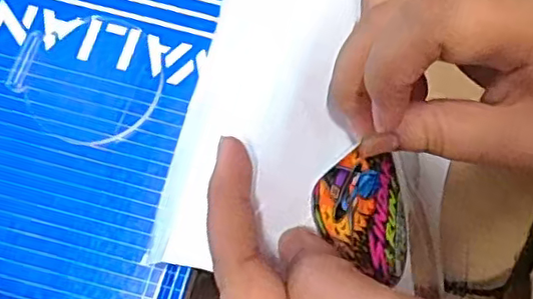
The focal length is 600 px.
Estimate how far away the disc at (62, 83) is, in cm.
28.3
